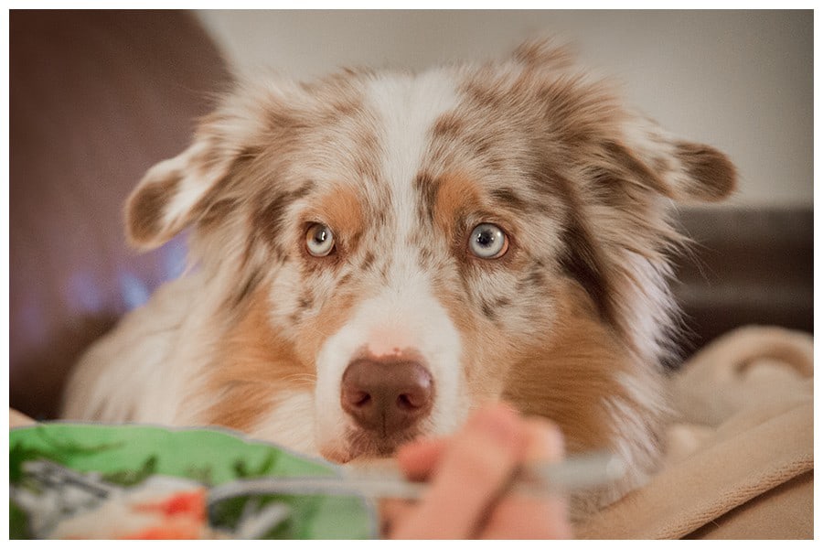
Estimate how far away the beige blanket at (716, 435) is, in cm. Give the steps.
Endpoints: (576, 527), (813, 527)
Real size ≈ 9.7 cm
Apparent size = 813 - 576 = 237 px
Focal length ≈ 1640 px
Depth = focal length × real size / apparent size = 1640 × 9.7 / 237 = 67.1 cm
